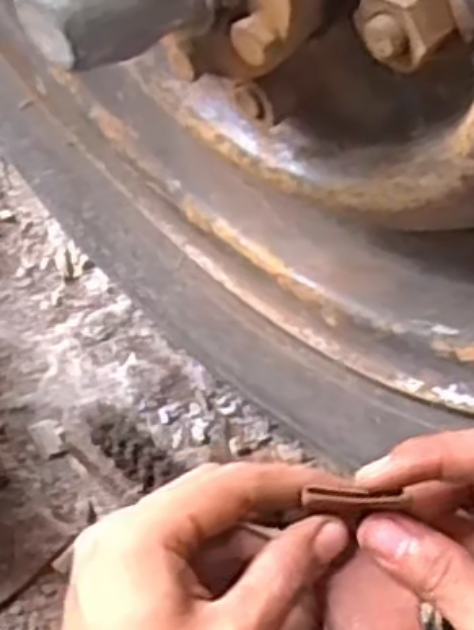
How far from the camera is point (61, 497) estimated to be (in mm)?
630

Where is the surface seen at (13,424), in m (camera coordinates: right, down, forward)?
(-0.142, 0.069, 0.647)

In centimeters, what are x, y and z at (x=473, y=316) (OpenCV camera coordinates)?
(10.0, 0.2, 45.8)

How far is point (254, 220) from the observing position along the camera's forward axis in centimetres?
54.5

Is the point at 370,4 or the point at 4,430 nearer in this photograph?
the point at 370,4

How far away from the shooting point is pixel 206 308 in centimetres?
58.5

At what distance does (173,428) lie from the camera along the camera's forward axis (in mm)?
654

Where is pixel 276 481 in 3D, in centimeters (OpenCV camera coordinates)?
(1.4, 6.0, 36.9)

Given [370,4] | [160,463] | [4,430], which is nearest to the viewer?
[370,4]

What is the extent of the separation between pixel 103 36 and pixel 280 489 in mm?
165

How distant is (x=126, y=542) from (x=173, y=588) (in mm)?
22

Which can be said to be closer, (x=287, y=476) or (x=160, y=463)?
(x=287, y=476)

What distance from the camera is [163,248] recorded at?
0.583 m

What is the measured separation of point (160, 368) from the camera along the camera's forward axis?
0.665 meters

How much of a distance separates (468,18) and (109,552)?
8.01 inches

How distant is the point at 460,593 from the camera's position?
1.180 ft

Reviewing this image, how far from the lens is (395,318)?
1.586 feet

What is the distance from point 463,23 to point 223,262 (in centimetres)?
24.1

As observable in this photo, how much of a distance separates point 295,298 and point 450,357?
0.099 meters

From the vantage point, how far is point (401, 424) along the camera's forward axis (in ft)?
1.627

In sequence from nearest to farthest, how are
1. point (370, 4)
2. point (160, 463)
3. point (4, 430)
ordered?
point (370, 4) → point (160, 463) → point (4, 430)

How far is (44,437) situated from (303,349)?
0.193 metres

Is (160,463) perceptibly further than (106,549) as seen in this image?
Yes
